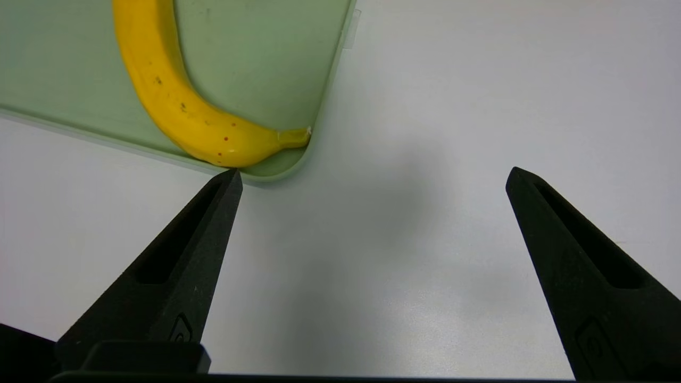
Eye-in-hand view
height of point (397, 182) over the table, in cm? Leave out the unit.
0.0
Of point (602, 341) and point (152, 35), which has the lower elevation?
point (152, 35)
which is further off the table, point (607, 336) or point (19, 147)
point (607, 336)
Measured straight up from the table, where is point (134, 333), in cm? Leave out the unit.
17.1
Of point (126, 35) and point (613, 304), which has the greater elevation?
point (613, 304)
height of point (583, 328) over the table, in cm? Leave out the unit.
14.7
